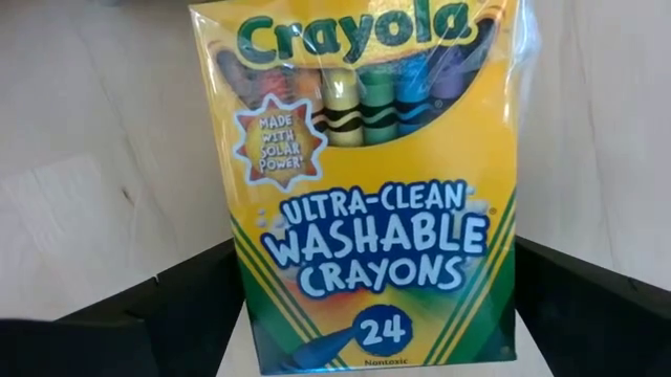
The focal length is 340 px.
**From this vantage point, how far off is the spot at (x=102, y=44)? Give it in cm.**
10.3 centimetres

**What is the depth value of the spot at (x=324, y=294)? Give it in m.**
0.088 metres

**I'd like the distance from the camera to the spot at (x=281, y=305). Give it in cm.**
8.9 centimetres

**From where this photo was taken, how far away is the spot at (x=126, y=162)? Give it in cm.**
11.1 centimetres

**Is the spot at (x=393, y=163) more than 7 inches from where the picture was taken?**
no

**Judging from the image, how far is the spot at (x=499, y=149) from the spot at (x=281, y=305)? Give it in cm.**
6.6 centimetres

